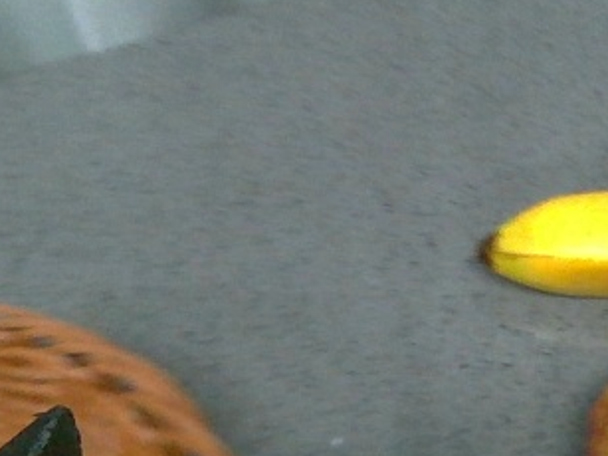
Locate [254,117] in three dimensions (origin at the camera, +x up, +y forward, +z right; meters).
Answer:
(0.052, 0.380, -0.023)

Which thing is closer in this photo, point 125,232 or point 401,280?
point 401,280

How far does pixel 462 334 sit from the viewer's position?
289 millimetres

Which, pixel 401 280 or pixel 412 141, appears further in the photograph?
pixel 412 141

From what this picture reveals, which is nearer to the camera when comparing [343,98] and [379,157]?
[379,157]

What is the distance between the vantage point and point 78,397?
0.222 metres

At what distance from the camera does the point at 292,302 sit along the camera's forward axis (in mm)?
307

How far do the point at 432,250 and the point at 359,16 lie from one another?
0.540 feet

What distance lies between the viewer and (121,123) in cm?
38.9

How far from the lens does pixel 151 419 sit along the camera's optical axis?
20.8cm

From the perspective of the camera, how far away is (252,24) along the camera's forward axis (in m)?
0.432

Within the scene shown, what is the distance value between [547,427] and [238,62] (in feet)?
0.796

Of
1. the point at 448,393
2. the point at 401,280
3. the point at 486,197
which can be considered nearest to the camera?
the point at 448,393

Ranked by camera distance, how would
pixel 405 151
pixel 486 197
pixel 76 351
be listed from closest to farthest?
pixel 76 351, pixel 486 197, pixel 405 151

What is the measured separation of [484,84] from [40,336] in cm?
24.1

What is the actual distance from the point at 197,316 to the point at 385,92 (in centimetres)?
14.8

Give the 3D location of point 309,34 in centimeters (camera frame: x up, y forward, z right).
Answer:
(10.1, 42.0, 0.3)

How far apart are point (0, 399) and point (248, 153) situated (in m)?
0.166

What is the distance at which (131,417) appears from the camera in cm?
21.0

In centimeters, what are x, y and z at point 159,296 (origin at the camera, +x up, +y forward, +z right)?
(-2.7, 31.6, -5.7)

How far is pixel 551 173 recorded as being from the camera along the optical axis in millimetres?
334

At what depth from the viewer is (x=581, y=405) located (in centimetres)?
26.6

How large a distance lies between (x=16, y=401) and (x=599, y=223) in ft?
0.657
